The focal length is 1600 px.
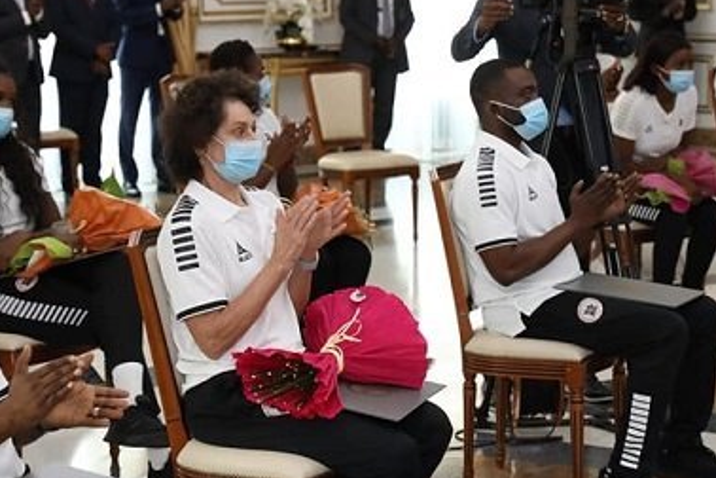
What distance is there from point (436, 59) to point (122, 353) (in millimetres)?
8607

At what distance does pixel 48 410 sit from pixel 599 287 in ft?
7.54

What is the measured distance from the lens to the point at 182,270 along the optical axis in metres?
3.62

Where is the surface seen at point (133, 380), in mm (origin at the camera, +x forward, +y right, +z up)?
(4833, -677, -426)

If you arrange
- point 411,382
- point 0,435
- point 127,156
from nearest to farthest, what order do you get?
point 0,435 < point 411,382 < point 127,156

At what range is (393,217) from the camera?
9.90 metres

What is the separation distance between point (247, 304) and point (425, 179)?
831cm

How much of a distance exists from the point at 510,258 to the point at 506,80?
21.9 inches

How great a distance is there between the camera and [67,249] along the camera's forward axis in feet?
15.5

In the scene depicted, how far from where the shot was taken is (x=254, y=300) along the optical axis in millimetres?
3583

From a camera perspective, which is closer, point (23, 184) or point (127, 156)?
point (23, 184)

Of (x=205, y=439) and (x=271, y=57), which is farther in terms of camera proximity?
(x=271, y=57)

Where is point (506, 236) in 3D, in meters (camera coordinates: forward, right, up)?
(4.55, 0.42, 0.01)

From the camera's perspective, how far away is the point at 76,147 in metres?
9.41

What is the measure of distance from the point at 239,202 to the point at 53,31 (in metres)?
6.58

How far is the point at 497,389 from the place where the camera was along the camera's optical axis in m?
4.92

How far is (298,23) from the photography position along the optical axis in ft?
38.1

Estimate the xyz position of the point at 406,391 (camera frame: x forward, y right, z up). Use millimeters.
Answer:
(3706, 112, -354)

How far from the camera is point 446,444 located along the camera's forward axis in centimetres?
377

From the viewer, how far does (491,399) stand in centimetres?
547

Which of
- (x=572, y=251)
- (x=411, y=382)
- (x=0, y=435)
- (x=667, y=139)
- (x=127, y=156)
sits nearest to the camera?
(x=0, y=435)

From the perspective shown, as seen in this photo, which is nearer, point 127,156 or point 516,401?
point 516,401

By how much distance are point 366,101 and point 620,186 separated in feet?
14.9
